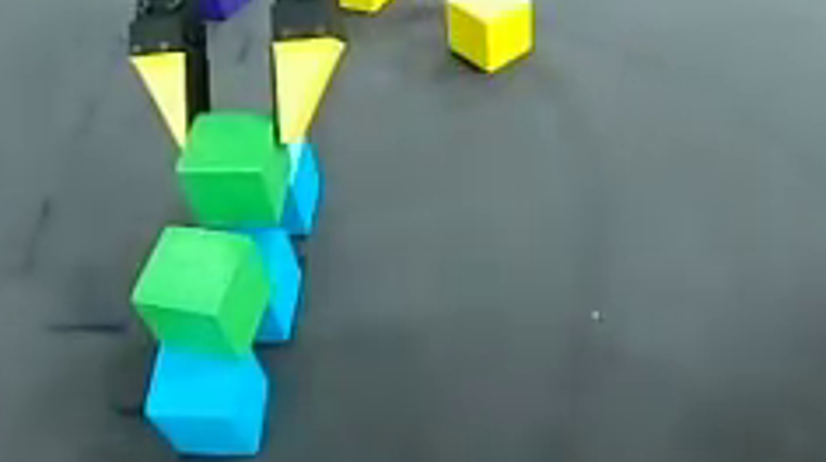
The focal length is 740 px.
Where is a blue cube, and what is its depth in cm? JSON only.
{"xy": [211, 397], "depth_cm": 22.3}
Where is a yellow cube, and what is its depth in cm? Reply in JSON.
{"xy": [491, 19], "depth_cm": 32.1}
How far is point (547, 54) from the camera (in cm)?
34.8
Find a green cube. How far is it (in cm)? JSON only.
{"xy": [204, 288], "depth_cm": 21.3}
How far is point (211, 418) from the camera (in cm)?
22.1
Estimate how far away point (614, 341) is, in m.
0.249
